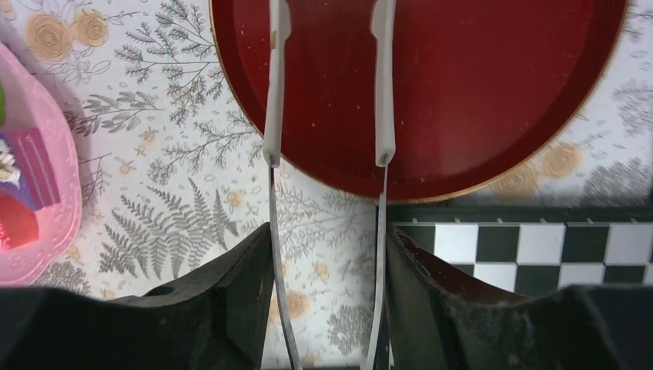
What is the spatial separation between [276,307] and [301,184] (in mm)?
130

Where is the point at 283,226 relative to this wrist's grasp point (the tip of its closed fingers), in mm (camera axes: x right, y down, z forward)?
(-43, 17, 165)

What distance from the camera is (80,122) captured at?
0.305 m

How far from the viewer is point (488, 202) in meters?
0.294

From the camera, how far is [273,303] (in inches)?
13.15

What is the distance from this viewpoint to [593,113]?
273 mm

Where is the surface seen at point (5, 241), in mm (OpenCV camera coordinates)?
(-294, 48, 300)

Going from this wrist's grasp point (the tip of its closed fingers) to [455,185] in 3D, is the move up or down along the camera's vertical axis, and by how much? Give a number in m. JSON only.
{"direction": "up", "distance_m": 0.021}

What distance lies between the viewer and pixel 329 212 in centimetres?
30.8

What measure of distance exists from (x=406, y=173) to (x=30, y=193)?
13.03 inches

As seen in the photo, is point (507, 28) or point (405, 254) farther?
point (507, 28)

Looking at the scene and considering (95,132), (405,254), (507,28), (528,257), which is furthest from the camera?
(95,132)

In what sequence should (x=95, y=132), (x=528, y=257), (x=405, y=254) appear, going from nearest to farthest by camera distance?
(x=405, y=254)
(x=528, y=257)
(x=95, y=132)

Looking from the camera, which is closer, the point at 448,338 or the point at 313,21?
the point at 448,338

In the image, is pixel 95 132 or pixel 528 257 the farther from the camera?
pixel 95 132

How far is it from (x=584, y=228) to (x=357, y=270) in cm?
19.7

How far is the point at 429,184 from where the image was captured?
0.939ft

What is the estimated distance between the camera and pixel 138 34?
0.283 m

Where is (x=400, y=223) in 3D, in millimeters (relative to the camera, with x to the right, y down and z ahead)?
(60, 30, 285)

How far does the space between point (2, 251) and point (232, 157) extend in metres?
0.261

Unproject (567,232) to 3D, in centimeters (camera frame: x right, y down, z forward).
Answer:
(19.9, 3.6, 27.6)

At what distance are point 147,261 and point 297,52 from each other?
250mm

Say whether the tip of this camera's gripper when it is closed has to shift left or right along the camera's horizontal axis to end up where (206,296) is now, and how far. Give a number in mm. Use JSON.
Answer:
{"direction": "left", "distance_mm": 26}

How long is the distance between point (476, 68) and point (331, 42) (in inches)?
4.69

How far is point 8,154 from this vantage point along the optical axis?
277 millimetres

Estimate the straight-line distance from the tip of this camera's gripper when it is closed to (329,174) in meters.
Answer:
0.136

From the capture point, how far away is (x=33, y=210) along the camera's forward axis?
29.3 centimetres
